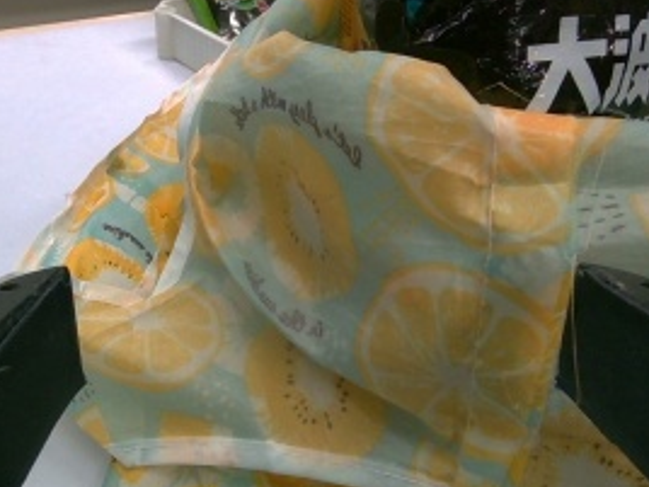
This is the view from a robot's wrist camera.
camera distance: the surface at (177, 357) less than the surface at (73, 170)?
Yes

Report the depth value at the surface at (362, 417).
Roughly 5.6 inches

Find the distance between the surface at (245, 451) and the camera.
Roughly 5.5 inches

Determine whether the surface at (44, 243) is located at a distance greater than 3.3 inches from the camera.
Yes

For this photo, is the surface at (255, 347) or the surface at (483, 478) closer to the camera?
The surface at (483, 478)

